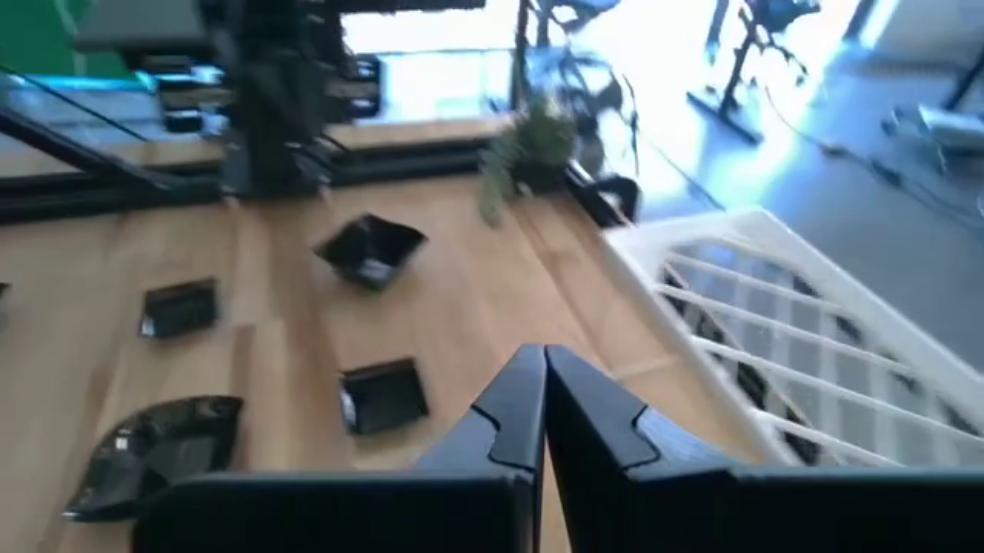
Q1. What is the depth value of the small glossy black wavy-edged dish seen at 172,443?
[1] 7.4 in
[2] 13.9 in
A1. 2

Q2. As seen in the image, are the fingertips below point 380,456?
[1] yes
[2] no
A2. 2

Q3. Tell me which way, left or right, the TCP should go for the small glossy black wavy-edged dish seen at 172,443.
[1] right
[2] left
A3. 2

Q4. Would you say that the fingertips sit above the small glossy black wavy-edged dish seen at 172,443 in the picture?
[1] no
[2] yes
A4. 2

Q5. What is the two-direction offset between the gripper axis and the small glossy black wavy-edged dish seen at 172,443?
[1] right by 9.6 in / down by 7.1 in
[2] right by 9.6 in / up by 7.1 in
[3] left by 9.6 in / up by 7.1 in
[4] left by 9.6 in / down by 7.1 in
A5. 4

